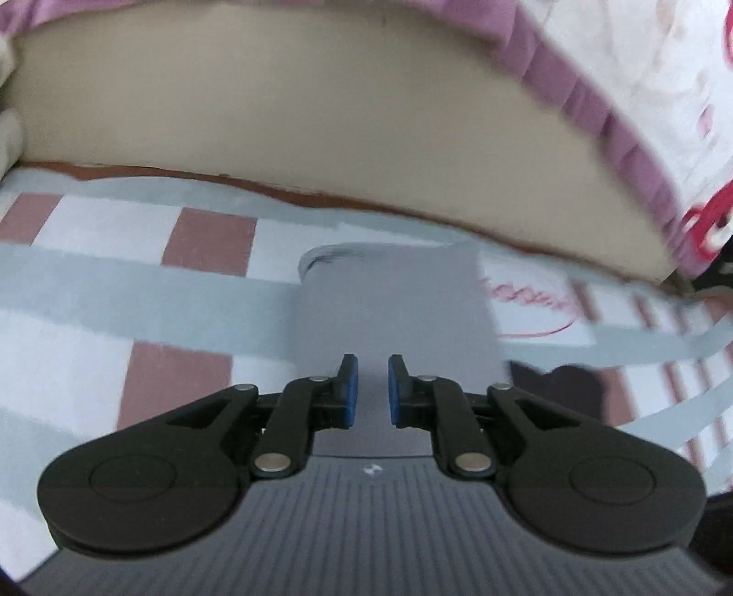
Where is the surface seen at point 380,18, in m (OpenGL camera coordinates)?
(0.007, 0.202, -0.198)

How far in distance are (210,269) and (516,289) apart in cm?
29.9

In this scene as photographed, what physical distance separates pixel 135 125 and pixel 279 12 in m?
0.16

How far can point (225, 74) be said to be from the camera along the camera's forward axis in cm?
21.8

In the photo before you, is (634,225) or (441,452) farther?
(634,225)

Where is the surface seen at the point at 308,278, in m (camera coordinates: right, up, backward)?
(-0.039, 0.006, -0.213)

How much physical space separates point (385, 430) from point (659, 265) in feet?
2.09

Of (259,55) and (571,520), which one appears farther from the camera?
(259,55)

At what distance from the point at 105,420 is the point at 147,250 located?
0.443ft

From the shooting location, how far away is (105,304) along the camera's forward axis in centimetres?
18.8

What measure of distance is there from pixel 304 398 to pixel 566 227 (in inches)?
16.24

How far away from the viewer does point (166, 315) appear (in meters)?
0.20

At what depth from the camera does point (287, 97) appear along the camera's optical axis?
9.59 inches

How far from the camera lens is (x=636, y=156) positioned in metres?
0.27

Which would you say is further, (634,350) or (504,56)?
(634,350)

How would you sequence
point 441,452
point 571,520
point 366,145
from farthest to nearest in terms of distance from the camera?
1. point 366,145
2. point 441,452
3. point 571,520

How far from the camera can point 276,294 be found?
9.66 inches

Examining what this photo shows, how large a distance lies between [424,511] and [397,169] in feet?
0.99

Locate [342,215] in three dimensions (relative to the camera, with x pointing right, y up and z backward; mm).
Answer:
(-27, 69, -322)

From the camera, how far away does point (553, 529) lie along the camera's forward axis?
0.134ft

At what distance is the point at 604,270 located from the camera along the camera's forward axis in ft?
1.53

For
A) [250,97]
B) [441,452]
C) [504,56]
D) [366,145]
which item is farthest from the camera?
[366,145]

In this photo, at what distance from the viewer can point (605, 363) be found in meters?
0.33
